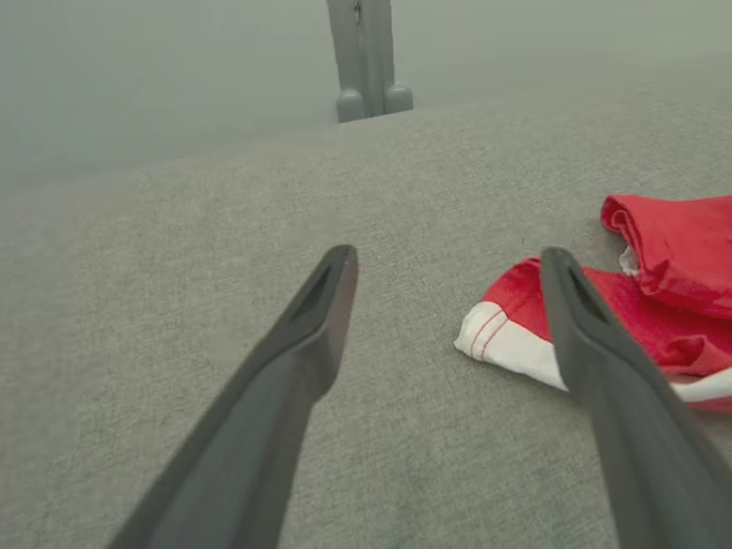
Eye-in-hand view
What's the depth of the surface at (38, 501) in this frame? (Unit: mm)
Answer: approx. 189 mm
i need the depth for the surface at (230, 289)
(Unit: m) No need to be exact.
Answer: approx. 0.24 m
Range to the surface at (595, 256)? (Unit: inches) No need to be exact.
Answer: approx. 9 in
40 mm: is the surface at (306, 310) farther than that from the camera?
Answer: yep
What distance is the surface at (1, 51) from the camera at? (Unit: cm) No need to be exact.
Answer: approx. 50 cm
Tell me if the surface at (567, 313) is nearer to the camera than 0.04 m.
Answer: nope
